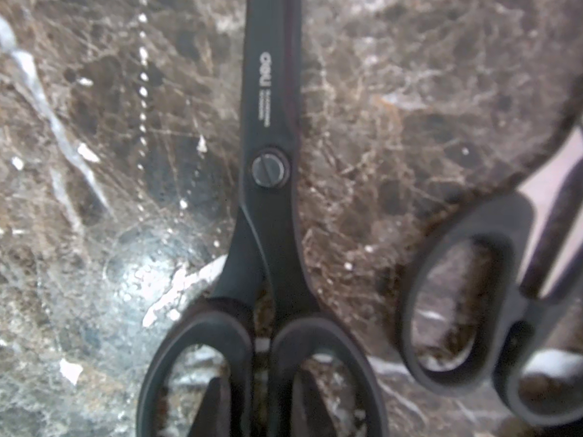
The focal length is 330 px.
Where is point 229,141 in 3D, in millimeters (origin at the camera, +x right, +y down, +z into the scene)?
(-16, -19, 82)

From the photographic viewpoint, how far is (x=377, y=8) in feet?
0.255

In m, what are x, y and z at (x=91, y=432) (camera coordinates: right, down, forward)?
(-0.066, 0.065, 0.101)

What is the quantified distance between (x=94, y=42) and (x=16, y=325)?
8.2 centimetres

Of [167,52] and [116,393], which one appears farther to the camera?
[116,393]

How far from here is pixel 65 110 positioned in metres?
0.078

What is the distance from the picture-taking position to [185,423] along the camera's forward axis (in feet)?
0.331

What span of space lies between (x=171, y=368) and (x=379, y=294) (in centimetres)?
6.1

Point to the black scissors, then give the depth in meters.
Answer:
(267, 170), 0.080 meters

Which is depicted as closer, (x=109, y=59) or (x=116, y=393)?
(x=109, y=59)

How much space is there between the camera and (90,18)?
73mm

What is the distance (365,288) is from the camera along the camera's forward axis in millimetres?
94

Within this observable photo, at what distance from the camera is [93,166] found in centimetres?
8.2

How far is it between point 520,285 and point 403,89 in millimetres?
55

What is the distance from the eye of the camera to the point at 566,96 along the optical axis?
8.5cm

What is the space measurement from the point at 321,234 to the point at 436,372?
48 mm

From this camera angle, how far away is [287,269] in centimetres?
8.7
